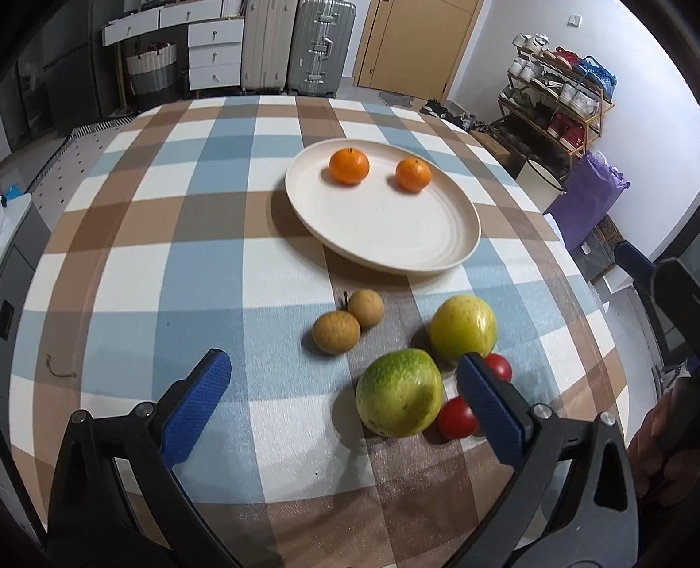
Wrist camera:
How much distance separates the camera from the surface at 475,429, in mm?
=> About 177 mm.
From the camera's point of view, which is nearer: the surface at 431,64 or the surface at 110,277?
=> The surface at 110,277 sits closer.
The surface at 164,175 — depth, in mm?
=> Somewhere near 294 mm.
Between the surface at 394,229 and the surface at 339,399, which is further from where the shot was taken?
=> The surface at 394,229 is more distant.
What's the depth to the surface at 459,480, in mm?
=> Looks like 174 mm.
